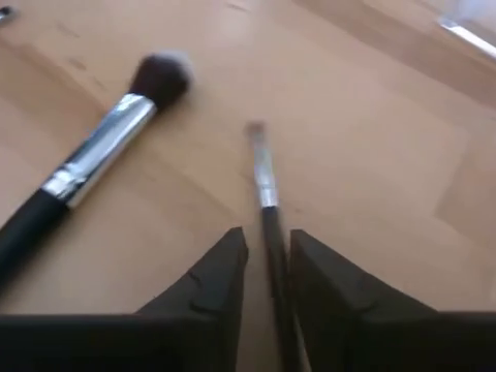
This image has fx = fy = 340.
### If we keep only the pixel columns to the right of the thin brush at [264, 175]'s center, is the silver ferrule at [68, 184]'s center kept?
no

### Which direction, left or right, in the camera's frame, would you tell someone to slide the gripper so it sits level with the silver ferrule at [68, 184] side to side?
left

